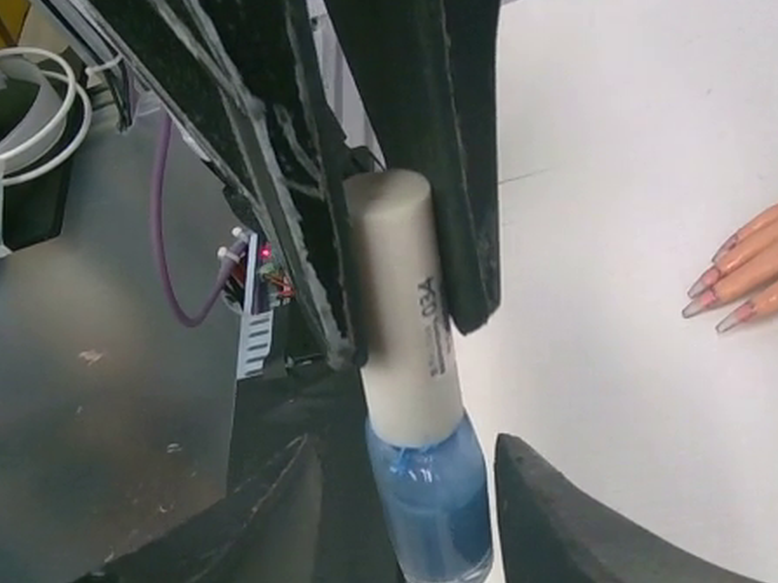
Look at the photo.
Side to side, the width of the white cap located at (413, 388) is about 1.2 centimetres.
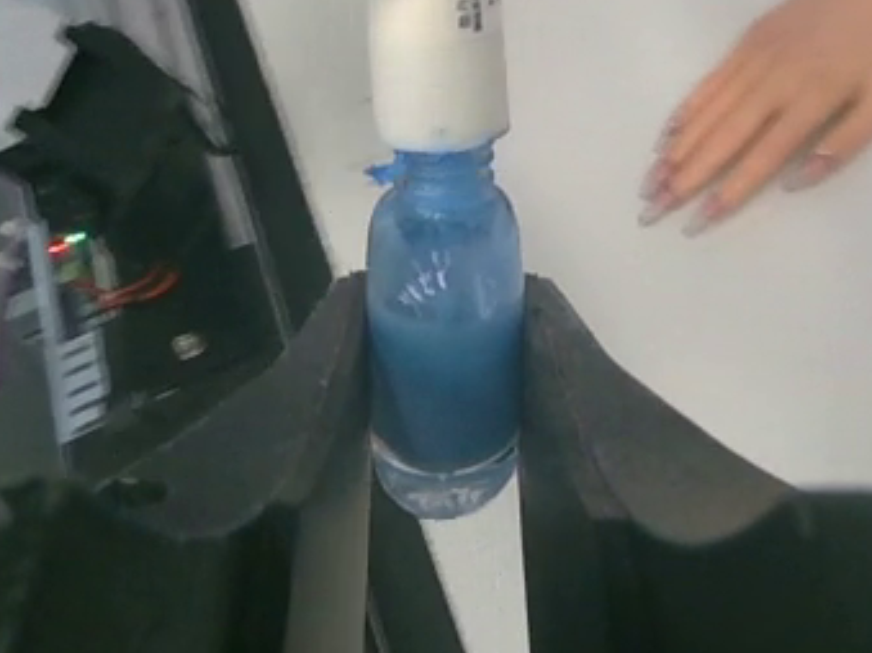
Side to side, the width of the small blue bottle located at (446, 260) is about 1.9 centimetres.
